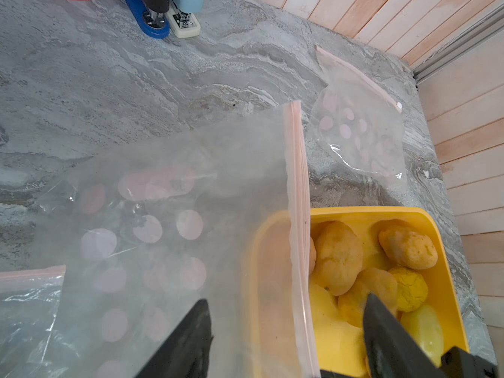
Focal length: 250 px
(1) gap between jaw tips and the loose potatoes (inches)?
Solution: 9.2 in
